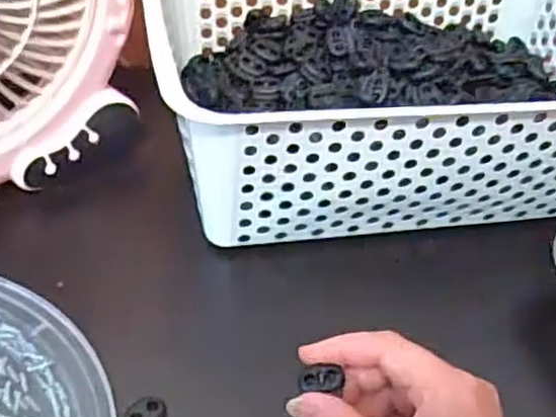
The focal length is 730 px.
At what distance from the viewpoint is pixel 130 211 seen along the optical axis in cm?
51.4

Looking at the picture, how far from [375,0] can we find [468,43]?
81 millimetres

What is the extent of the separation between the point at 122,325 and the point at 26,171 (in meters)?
0.128

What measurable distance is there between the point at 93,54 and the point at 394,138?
20.4 cm

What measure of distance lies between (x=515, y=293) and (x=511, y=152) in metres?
0.102

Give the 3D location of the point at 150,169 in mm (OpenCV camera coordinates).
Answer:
(-88, -27, 511)

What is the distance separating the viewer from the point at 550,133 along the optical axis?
418mm

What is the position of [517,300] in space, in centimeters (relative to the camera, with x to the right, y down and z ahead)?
(15.6, 6.0, 47.2)

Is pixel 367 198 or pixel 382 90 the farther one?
pixel 382 90

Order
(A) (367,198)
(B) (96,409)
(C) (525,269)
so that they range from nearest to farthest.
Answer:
(B) (96,409) < (A) (367,198) < (C) (525,269)

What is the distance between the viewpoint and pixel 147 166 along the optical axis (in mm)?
510

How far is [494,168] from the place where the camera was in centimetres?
43.1

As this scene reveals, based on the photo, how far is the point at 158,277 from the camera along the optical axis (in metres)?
0.520

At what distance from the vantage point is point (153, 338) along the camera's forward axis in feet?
1.710

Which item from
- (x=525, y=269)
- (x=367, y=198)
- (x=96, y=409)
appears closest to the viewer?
(x=96, y=409)

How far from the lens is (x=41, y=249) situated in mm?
499

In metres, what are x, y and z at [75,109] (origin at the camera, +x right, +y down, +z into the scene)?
(-0.130, -0.063, 0.475)

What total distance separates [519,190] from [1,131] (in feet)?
1.055

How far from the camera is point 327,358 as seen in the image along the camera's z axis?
0.342m

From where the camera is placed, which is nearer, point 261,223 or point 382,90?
point 261,223

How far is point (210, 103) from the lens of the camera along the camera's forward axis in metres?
0.489

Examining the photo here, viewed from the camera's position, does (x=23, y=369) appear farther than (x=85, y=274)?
No

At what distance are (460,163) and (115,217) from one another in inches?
9.38
